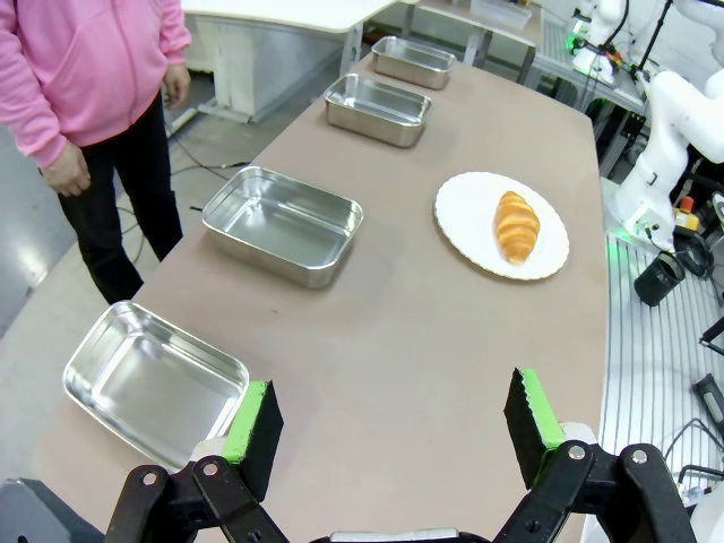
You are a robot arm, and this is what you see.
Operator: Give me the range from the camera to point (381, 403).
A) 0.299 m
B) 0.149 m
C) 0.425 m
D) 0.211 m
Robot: C
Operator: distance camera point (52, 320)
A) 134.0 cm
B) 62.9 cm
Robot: A
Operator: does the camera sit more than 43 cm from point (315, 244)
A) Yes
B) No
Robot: A
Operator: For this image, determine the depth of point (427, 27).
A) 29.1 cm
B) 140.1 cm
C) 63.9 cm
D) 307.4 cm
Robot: D
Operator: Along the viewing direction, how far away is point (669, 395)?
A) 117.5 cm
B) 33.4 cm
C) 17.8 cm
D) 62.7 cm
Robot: D
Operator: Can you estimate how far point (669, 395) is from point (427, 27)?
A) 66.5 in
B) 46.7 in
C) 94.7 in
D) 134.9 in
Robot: D
